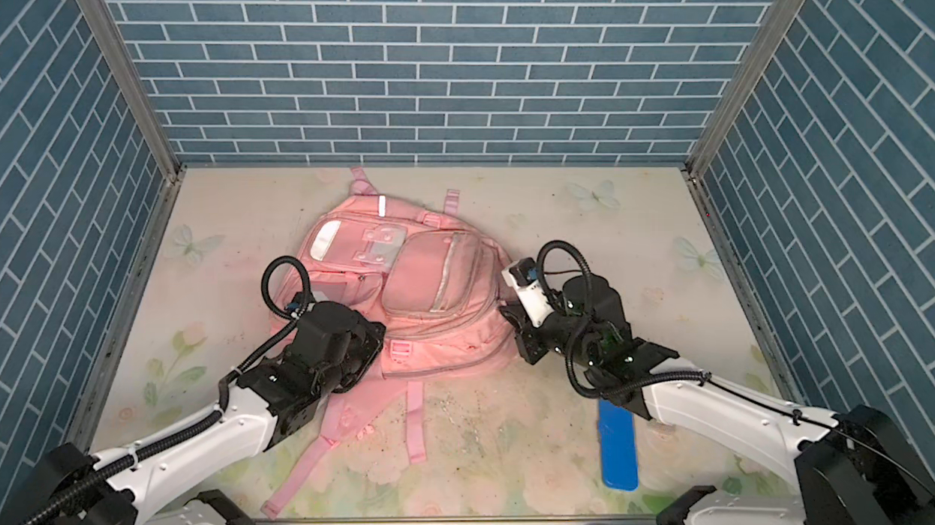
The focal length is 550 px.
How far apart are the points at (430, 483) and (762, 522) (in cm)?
43.4
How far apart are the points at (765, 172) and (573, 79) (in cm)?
40.0
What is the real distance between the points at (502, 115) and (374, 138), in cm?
28.2
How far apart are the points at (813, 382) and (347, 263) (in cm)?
81.2
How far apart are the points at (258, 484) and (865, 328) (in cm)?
92.3
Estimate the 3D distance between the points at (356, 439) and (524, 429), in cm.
26.3
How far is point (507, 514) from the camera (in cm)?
79.5
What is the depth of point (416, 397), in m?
0.894
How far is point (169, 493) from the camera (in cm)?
49.0
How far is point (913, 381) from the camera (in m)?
0.738
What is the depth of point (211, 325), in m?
0.984
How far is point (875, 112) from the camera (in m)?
0.799
